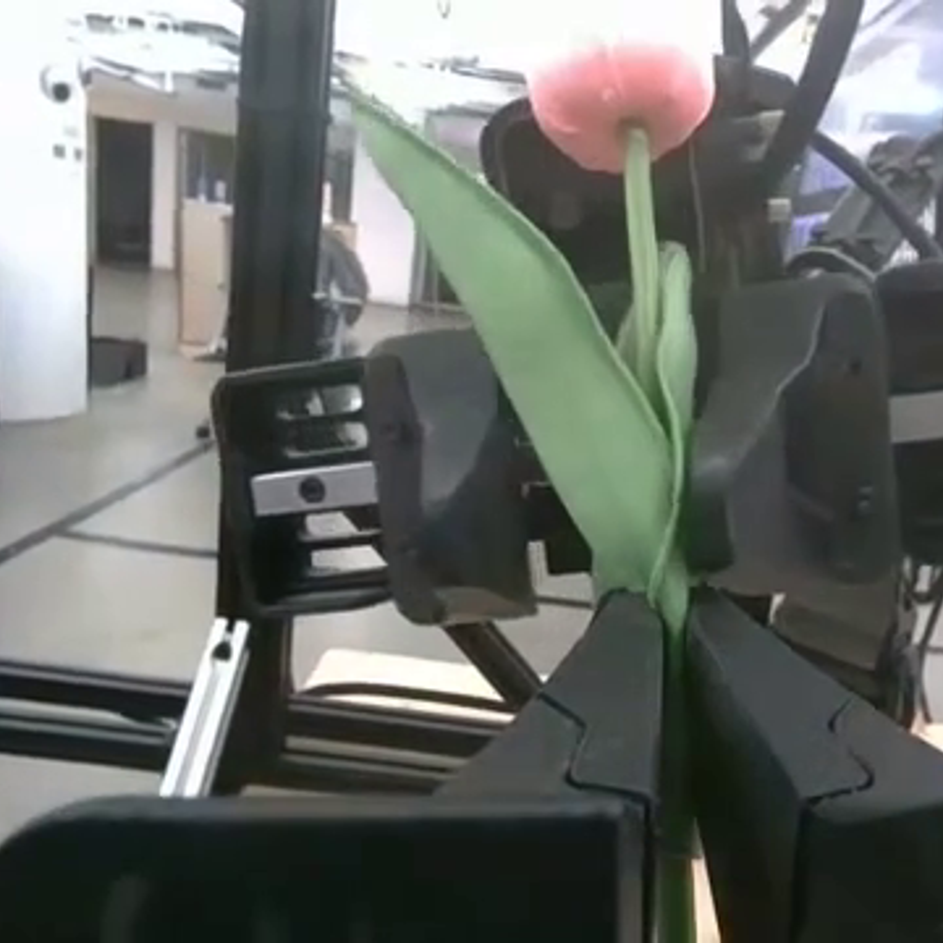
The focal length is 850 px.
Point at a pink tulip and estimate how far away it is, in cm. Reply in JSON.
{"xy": [624, 82], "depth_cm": 12.2}
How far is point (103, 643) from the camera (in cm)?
220.4
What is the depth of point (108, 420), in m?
4.083
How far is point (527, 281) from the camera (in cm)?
10.9
